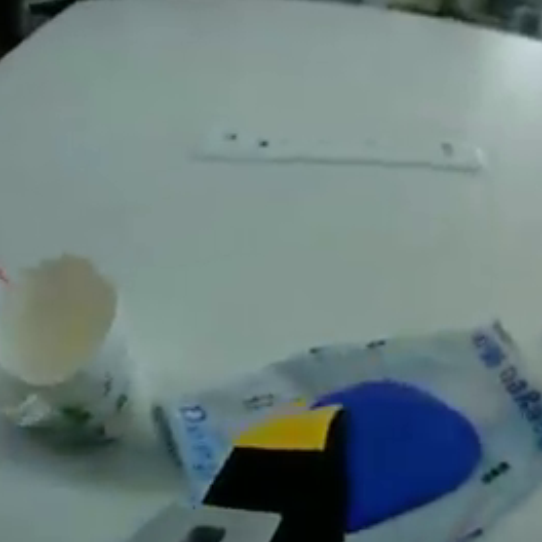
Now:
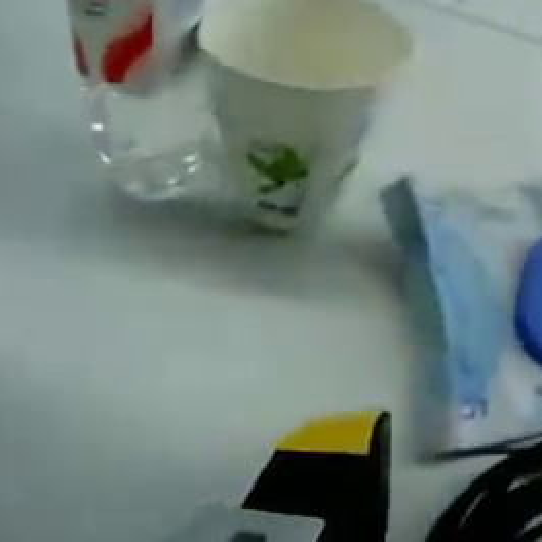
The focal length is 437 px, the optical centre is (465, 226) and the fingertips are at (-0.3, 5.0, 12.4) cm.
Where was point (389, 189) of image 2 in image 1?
[154, 412]
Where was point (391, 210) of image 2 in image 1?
[158, 431]
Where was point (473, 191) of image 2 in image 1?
[229, 389]
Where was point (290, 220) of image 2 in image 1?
[105, 436]
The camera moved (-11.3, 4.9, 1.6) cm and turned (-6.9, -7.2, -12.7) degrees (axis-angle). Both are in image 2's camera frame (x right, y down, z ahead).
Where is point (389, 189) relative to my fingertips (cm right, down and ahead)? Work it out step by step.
Same point in image 1: (154, 412)
Lens distortion: too large to triangulate
Depth by eye ≈ 16.7 cm
Right of the camera = (x - centre x) · depth / focal length = (389 - 465) · 16.7 / 437 = -2.9 cm
Down from the camera = (y - centre y) · depth / focal length = (189 - 226) · 16.7 / 437 = -1.4 cm
Offset = (right, down, depth) - fingertips = (-2.9, -1.4, 16.7) - (-0.3, 5.0, 12.4) = (-2.6, -6.4, 4.3) cm
Between the fingers? no
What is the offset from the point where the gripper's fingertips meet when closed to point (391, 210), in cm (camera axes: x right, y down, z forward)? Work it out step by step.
Same point in image 1: (158, 431)
Lens distortion: too large to triangulate
Depth by eye ≈ 16.6 cm
Right of the camera = (x - centre x) · depth / focal length = (391 - 465) · 16.6 / 437 = -2.8 cm
Down from the camera = (y - centre y) · depth / focal length = (210 - 226) · 16.6 / 437 = -0.6 cm
Offset = (right, down, depth) - fingertips = (-2.8, -0.6, 16.6) - (-0.3, 5.0, 12.4) = (-2.5, -5.6, 4.2) cm
Between the fingers? no
